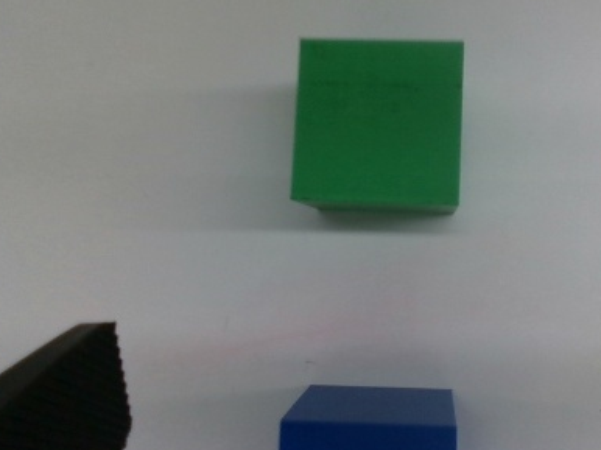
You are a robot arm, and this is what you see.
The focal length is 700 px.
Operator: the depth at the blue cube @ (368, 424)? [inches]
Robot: 7.6 inches
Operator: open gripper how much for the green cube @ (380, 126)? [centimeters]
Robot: 4.8 centimeters
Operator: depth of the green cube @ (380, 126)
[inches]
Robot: 7.9 inches
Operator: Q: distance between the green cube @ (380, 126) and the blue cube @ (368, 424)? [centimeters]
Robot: 8.3 centimeters
